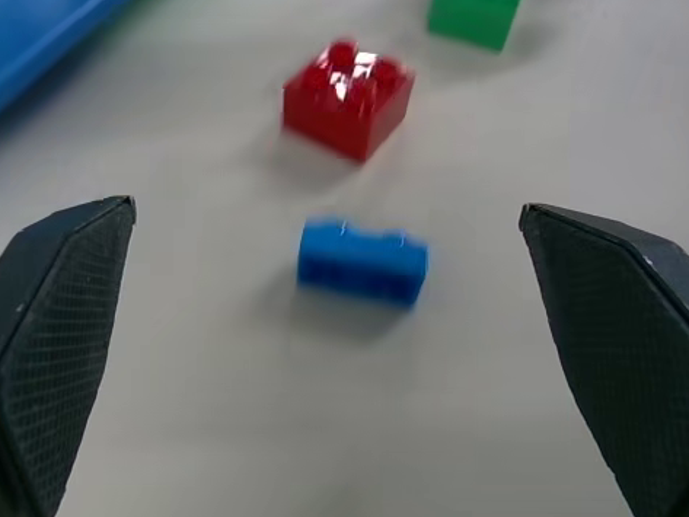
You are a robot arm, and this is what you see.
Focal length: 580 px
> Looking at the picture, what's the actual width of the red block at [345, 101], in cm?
About 3.6 centimeters
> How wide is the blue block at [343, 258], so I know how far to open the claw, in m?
About 0.016 meters
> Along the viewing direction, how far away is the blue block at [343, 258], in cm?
About 14.3 centimeters
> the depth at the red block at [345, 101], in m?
About 0.178 meters
